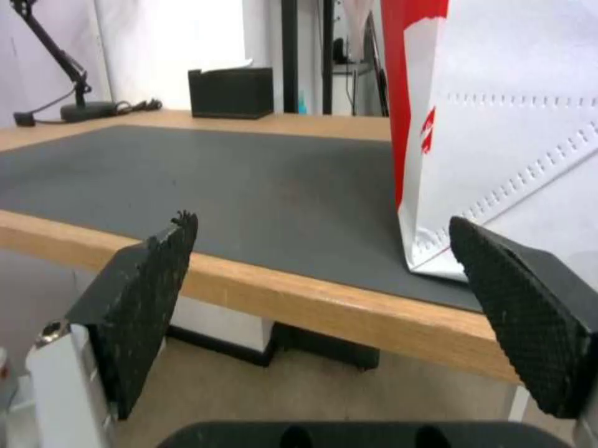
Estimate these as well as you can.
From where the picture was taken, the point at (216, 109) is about 32.7 inches away.
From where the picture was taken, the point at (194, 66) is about 37.8 inches away.
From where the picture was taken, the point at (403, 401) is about 42.5 inches away.
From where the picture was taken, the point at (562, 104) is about 7.1 inches away.
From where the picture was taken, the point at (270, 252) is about 11.1 inches away.
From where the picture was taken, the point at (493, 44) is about 7.5 inches away.
